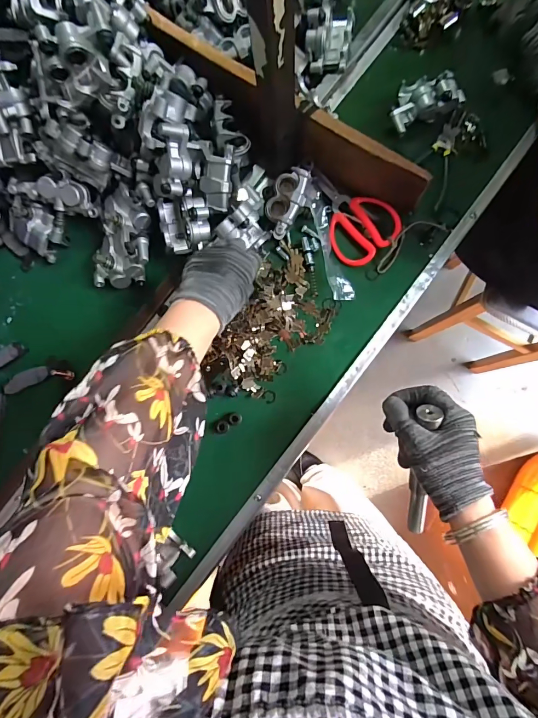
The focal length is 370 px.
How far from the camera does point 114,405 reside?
26.3 centimetres

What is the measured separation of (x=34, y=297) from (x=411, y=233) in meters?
0.570

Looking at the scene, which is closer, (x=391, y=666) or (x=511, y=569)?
(x=391, y=666)

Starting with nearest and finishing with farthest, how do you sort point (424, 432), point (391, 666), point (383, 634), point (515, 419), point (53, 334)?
point (391, 666)
point (383, 634)
point (424, 432)
point (53, 334)
point (515, 419)

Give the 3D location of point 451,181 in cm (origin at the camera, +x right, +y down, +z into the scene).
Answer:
(26.2, -25.4, 53.1)

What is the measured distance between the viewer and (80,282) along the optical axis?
0.568 meters

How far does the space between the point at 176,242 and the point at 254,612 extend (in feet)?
1.534

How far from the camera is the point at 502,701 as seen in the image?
21.6 cm

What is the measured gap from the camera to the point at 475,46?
1.906 ft

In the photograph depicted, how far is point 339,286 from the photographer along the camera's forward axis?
51.7 cm

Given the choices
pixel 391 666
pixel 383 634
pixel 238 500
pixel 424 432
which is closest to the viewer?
pixel 391 666

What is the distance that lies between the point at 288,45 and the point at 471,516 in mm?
474

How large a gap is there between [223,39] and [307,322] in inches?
17.62

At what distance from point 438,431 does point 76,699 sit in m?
0.321

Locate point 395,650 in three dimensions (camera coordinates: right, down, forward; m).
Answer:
(0.092, 0.212, 0.269)

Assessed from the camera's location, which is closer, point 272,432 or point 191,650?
point 191,650

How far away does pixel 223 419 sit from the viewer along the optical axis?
0.512m

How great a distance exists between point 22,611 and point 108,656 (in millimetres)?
61

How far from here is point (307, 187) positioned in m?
0.537

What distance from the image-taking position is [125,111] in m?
0.451

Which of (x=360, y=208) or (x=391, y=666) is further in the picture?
(x=360, y=208)

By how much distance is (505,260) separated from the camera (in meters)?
0.656

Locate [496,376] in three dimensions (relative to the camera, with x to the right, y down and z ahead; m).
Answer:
(0.761, 0.060, 1.239)
